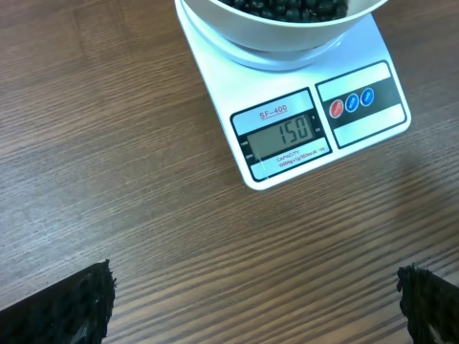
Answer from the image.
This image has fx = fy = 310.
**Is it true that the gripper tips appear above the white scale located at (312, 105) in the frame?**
no

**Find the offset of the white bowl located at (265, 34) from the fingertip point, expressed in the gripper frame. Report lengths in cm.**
right by 0.1 cm / up by 6.5 cm / forward by 11.9 cm

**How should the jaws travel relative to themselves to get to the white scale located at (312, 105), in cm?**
right by 3.8 cm / up by 1.2 cm / forward by 17.2 cm

